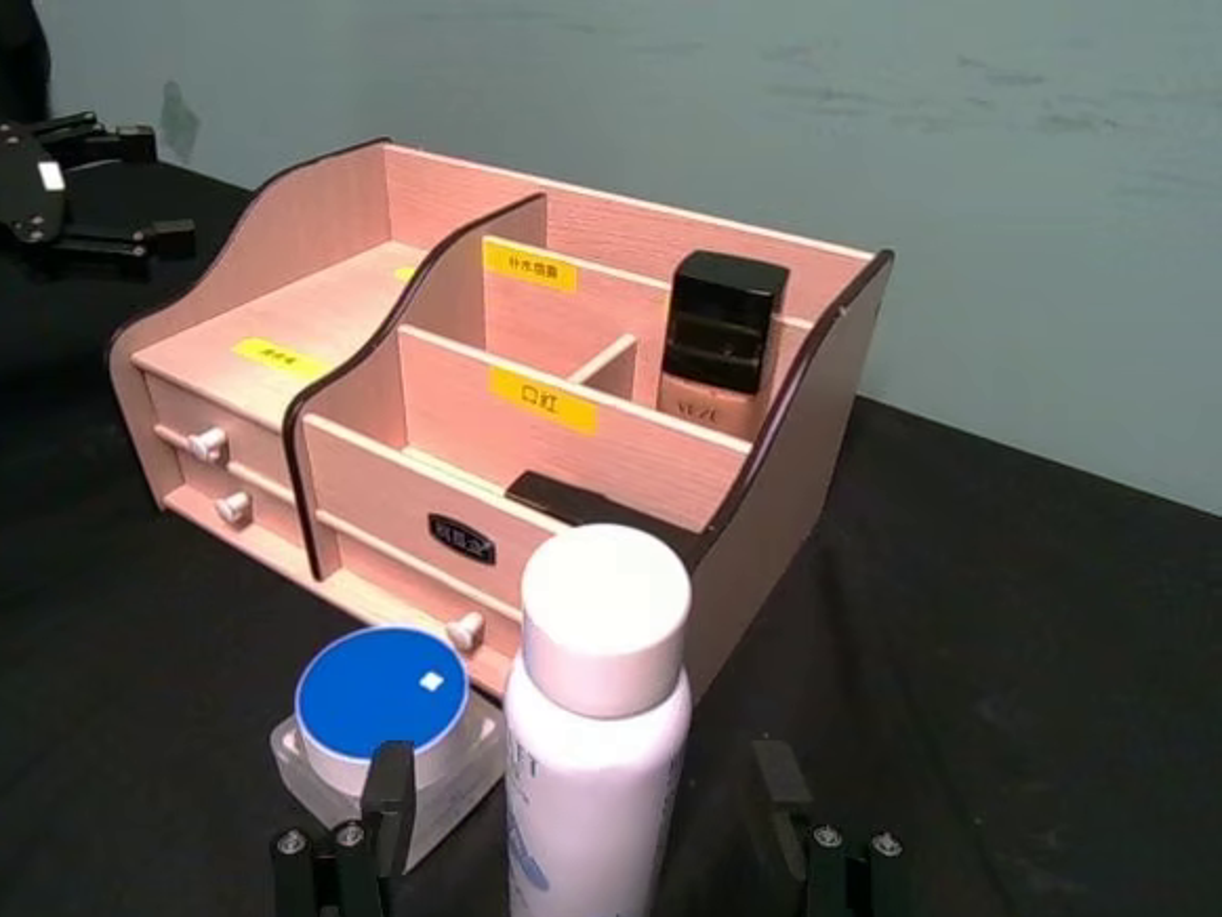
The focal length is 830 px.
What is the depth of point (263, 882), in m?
0.267
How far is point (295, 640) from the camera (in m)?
0.348
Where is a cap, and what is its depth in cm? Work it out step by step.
Pixel: (602, 587)
Edge pixels: (606, 524), (606, 716)
Size in the image = 716 - 524 = 192 px
Physical size ~ 4.0 cm
Distance from the camera = focal length * physical size / size in the image = 830 * 4.0 / 192 = 17.3 cm
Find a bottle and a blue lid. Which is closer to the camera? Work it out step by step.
Bottle: pixel (598, 688), depth ~ 16.7 cm
Blue lid: pixel (383, 684), depth ~ 26.2 cm
Depths: 16.7 < 26.2
Closer: bottle
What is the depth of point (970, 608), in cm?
36.4
